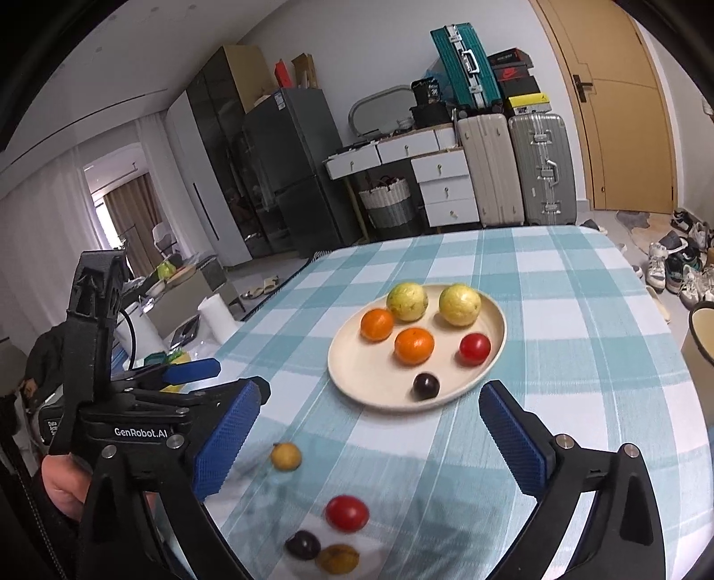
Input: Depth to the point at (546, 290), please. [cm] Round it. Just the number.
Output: 34
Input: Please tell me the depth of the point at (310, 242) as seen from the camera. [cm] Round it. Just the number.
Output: 254
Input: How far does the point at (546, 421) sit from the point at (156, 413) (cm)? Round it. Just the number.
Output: 29
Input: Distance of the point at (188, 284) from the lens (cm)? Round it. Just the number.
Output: 122
